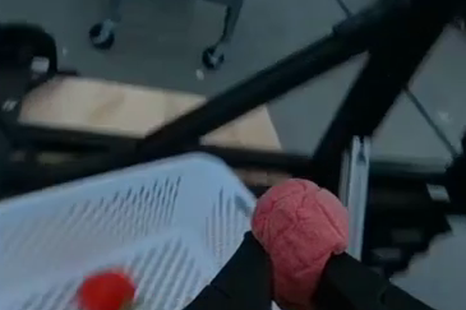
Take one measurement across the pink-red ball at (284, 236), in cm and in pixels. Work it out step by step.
True size ≈ 1.9 cm
Endpoints: (252, 217), (327, 263)
Apparent size = √((327 − 252)² + (263 − 217)²) = 88 px
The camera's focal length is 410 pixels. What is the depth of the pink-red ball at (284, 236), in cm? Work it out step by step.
Distance = focal length × true size / apparent size = 410 × 1.9 / 88 = 8.9 cm
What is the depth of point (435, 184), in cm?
57.7
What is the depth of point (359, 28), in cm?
35.0
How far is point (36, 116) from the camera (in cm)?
44.8
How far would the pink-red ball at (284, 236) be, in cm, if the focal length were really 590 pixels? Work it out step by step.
Distance = focal length × true size / apparent size = 590 × 1.9 / 88 = 12.7 cm
